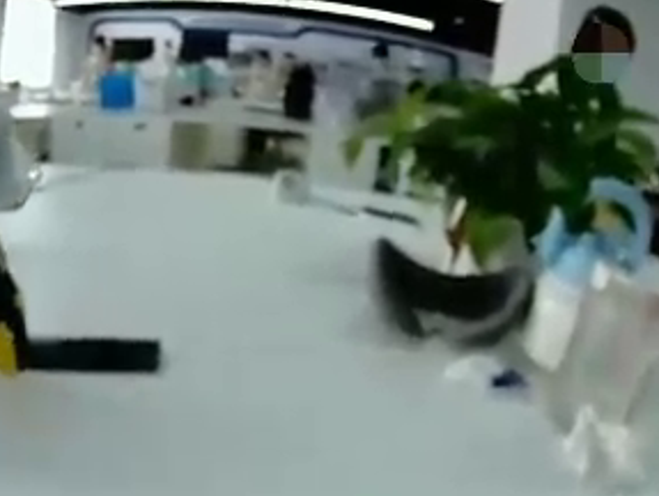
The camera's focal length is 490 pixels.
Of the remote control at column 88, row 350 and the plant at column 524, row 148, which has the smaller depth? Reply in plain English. Between the remote control at column 88, row 350 and the plant at column 524, row 148, the one that comes first in depth is the remote control.
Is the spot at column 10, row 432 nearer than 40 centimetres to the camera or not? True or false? True
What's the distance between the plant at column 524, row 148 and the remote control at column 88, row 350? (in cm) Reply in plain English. From the plant at column 524, row 148 to the remote control at column 88, row 350 it is 45.6 centimetres.
